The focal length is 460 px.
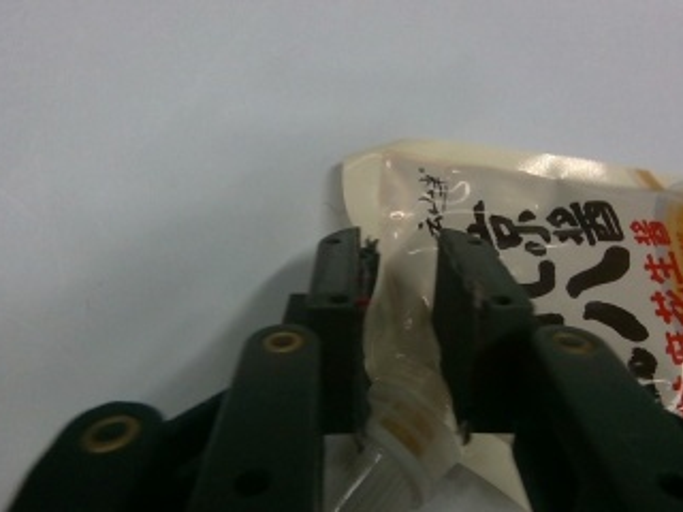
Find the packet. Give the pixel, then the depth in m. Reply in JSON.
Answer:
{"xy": [590, 257], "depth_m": 0.102}

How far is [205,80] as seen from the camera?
0.13 m

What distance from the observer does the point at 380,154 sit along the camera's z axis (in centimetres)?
11.1

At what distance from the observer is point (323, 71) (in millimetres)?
136

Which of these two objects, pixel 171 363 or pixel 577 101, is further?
pixel 577 101

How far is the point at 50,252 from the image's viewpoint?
10.6 centimetres

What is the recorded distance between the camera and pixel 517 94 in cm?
14.0

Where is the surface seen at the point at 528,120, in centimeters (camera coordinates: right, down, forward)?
(5.6, -4.1, 13.6)

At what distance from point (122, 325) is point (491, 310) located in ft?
0.25

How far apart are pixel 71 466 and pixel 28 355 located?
5.6 centimetres

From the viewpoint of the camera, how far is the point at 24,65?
0.13 metres

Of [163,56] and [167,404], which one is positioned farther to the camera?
[163,56]

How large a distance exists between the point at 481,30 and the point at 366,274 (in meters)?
0.11

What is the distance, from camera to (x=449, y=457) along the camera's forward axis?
0.268 feet

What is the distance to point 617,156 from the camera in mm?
134

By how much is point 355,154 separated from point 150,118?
0.06 meters

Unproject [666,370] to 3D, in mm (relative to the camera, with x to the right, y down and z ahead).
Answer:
(64, 22, 88)

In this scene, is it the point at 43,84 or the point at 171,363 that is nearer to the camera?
the point at 171,363
